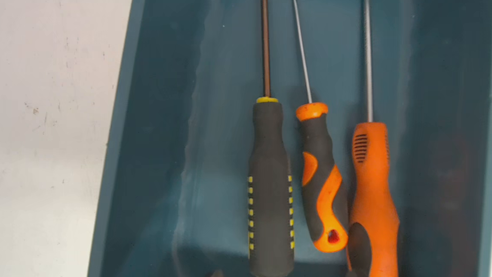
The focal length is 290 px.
Laterally, the orange-and-black screwdriver located at x=373, y=219 lies away from the gripper tips by 5.9 cm right.
Along the gripper's pointing direction, the handle located at x=324, y=190 lies ahead of the fingertips by 6.2 cm.
As far as I can tell, the orange-and-black screwdriver located at x=373, y=219 is 16.0 cm from the camera.
To center on the handle located at x=324, y=190, the arm must translate right.
